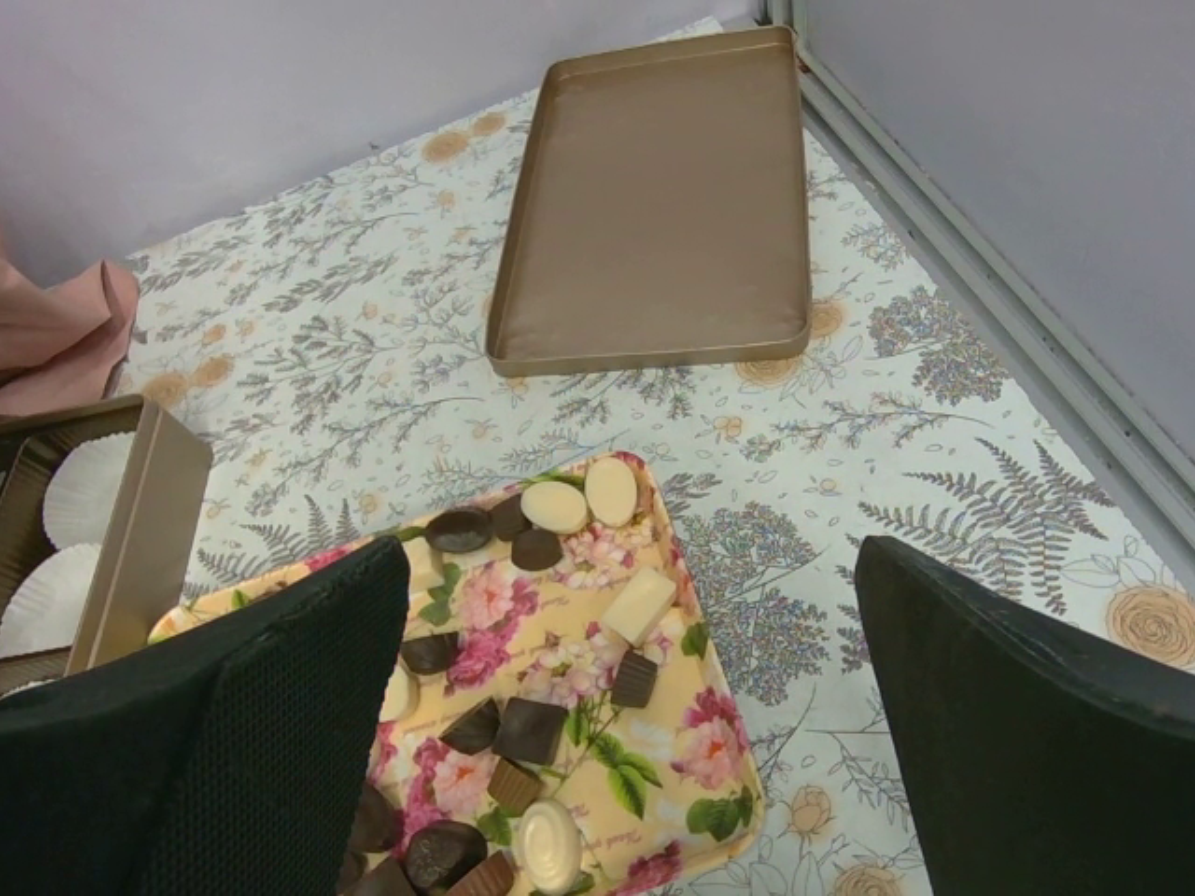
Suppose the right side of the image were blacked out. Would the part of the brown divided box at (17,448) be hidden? no
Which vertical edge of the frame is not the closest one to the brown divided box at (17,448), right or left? right
